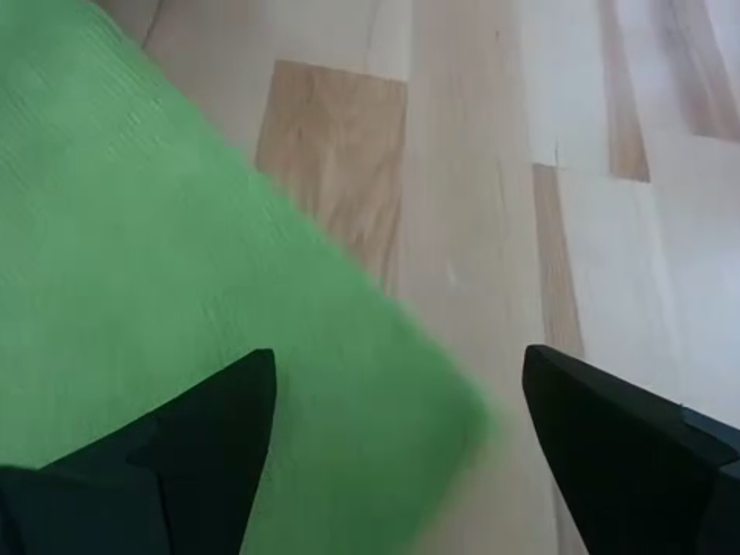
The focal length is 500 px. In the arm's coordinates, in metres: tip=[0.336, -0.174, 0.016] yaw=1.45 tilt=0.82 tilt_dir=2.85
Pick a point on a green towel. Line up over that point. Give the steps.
Green towel: pixel (88, 259)
Where the gripper would land: (385, 383)
Error right in the picture ≈ -0.073 m
Error up in the picture ≈ 0.026 m
Picture right, in the arm's axes = (cos(yaw), sin(yaw)) = (cos(1.45), sin(1.45)) = (0.121, 0.993)
Picture up, in the arm's axes = (-sin(yaw), cos(yaw)) = (-0.993, 0.121)
Move = error right × picture right + error up × picture up = -0.073 × (0.121, 0.993) + 0.026 × (-0.993, 0.121) = (-0.035, -0.069) m
Target = tip + move = (0.336, -0.174) + (-0.035, -0.069) = (0.301, -0.243) m
Distance to move = √((-0.035)² + (-0.069)²) = 0.077 m
Lined up already (within 0.02 m)? 0.077 ≥ 0.02, so no
